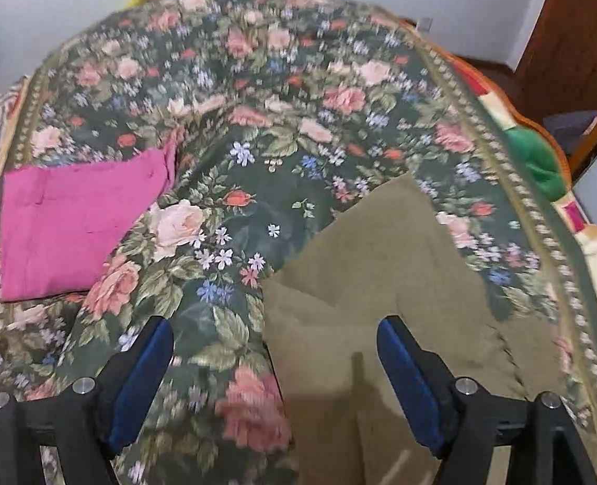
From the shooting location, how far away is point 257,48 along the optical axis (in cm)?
46.9

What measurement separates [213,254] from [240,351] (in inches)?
3.01

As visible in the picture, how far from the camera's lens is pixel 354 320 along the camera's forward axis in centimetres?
20.7

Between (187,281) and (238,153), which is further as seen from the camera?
(238,153)

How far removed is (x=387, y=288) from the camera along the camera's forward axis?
224mm

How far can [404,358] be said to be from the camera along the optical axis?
0.090 meters

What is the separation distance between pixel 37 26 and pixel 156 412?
1.522m

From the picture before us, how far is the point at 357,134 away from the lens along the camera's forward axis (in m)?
0.376

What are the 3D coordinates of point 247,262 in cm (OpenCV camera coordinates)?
(-3.8, 1.5, 24.1)

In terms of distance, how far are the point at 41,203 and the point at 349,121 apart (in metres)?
0.401

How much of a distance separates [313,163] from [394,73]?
10.57 inches

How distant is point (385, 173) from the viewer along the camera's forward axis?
32.7cm

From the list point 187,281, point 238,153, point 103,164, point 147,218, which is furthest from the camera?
point 103,164

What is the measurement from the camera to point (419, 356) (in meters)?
0.087

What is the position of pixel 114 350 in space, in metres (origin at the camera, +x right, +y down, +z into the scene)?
(-0.135, 0.082, 0.202)

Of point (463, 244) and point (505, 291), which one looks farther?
point (463, 244)

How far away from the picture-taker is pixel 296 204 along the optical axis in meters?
0.264

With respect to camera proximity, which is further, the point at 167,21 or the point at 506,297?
the point at 167,21

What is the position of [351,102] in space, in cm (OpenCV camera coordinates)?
(7.6, -19.5, 41.7)

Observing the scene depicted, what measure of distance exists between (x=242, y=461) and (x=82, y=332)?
158 mm

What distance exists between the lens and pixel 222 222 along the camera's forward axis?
0.811 feet

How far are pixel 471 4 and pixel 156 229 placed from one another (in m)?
2.044

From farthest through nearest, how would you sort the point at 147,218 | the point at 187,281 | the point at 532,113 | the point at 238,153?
the point at 532,113
the point at 238,153
the point at 147,218
the point at 187,281
